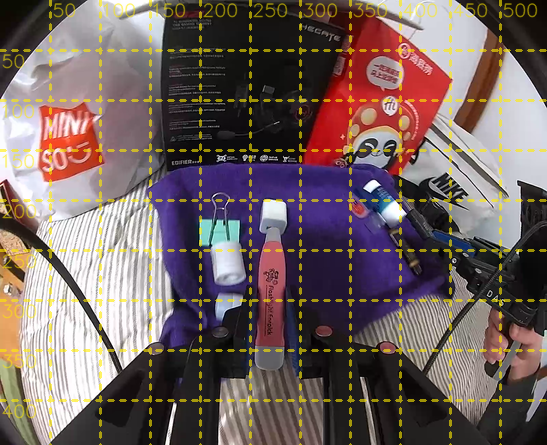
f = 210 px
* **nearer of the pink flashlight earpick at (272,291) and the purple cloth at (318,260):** The pink flashlight earpick.
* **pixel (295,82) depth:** 206 millimetres.
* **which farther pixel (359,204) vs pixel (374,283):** Pixel (359,204).
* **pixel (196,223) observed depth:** 217 millimetres.
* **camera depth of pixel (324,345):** 71 millimetres.
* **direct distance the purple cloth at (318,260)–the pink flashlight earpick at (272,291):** 121 millimetres.
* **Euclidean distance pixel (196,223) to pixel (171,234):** 45 millimetres.
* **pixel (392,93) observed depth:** 217 millimetres.
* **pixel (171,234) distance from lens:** 175 millimetres.
